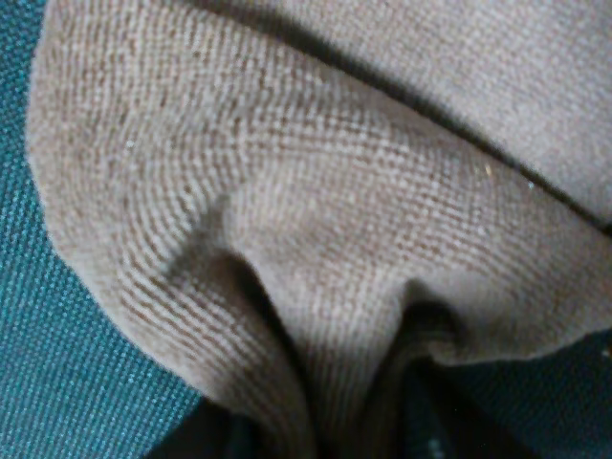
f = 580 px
Work out how far the cloth at (335, 209) is from pixel (121, 54).
4.0 centimeters
Looking at this photo, what's the depth of the cloth at (335, 209)?
8.5 centimeters
Which one is more distant from the lens: pixel (90, 113) or pixel (32, 382)?
pixel (32, 382)
Depth reading at pixel (524, 243)?
8.7 centimeters
distance camera pixel (493, 217)
8.6 centimeters
